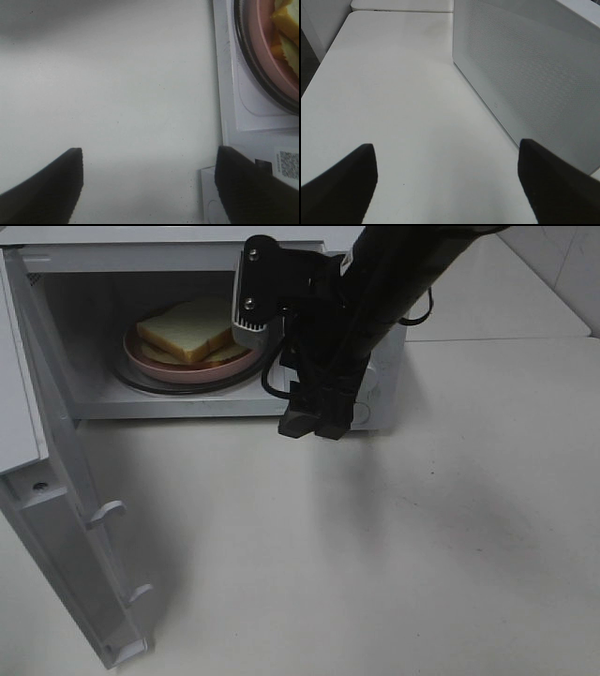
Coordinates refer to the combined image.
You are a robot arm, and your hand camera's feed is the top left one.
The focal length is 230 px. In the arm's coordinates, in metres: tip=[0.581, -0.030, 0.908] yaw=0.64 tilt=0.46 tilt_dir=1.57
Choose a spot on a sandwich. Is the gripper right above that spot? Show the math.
Sandwich: at (285, 18)
Going straight down, the gripper lands at: (107, 129)
Error right in the image ≈ 0.177 m
Error up in the image ≈ 0.121 m
Image right, in the arm's axes = (cos(yaw), sin(yaw)) = (cos(0.64), sin(0.64)) = (0.802, 0.597)
Image up, in the arm's axes = (-sin(yaw), cos(yaw)) = (-0.597, 0.802)
Move = error right · image right + error up · image up = 0.177 · (0.802, 0.597) + 0.121 · (-0.597, 0.802) = (0.070, 0.203) m
Target = tip + move = (0.581, -0.030) + (0.070, 0.203) = (0.651, 0.173) m
Length of the move = √(0.070² + 0.203²) = 0.215 m
Lined up (within 0.02 m)? 0.215 ≥ 0.02, so no
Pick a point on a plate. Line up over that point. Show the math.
Plate: at (266, 47)
Going straight down, the gripper lands at: (107, 129)
Error right in the image ≈ 0.163 m
Error up in the image ≈ 0.092 m
Image right, in the arm's axes = (cos(yaw), sin(yaw)) = (cos(0.64), sin(0.64)) = (0.802, 0.597)
Image up, in the arm's axes = (-sin(yaw), cos(yaw)) = (-0.597, 0.802)
Move = error right · image right + error up · image up = 0.163 · (0.802, 0.597) + 0.092 · (-0.597, 0.802) = (0.076, 0.171) m
Target = tip + move = (0.581, -0.030) + (0.076, 0.171) = (0.657, 0.141) m
Length of the move = √(0.076² + 0.171²) = 0.187 m
Lined up to begin with (within 0.02 m)? 0.187 ≥ 0.02, so no
